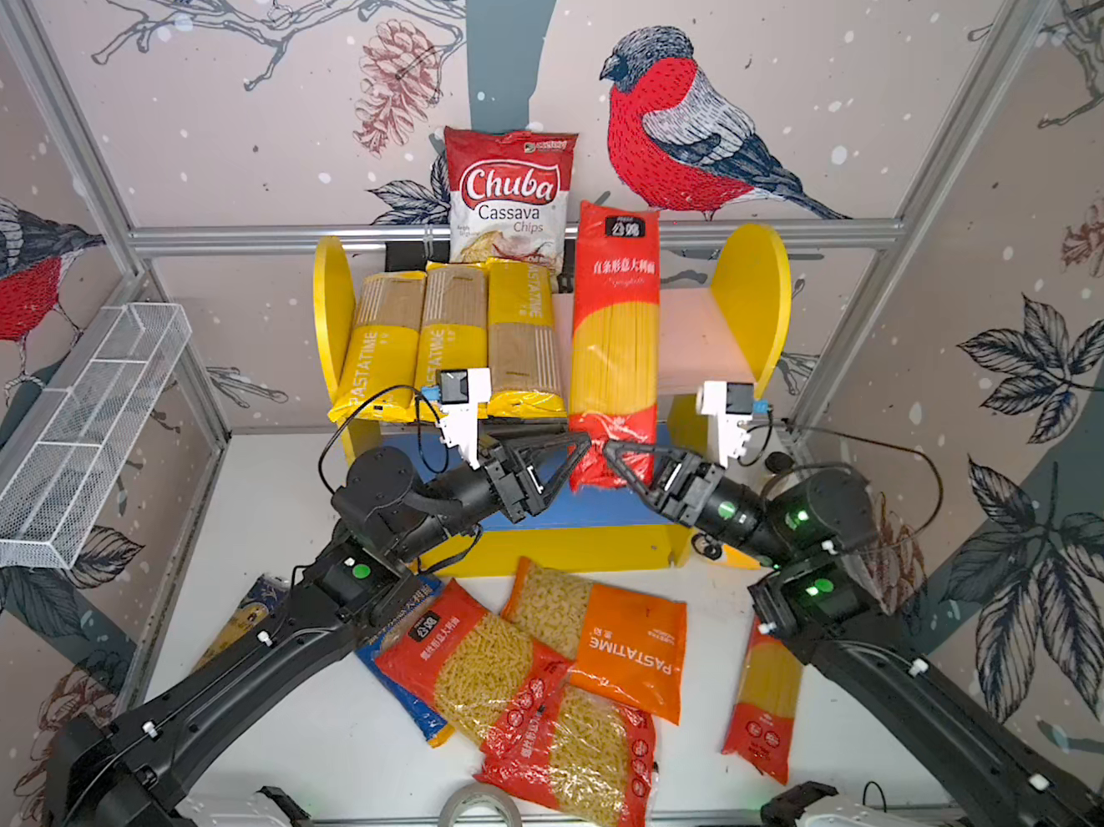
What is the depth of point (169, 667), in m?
0.924
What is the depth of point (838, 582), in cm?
55.4
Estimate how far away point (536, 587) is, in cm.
95.7
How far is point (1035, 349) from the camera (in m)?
0.724
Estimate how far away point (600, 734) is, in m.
0.820
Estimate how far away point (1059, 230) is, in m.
0.686
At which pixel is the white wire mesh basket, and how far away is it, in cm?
(128, 369), 90.1 cm
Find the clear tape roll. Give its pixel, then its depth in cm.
(491, 791), 76.4 cm
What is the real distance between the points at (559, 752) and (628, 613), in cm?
24.0
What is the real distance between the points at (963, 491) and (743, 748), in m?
0.463
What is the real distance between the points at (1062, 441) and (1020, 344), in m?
0.133
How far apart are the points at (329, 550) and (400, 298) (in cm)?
38.6
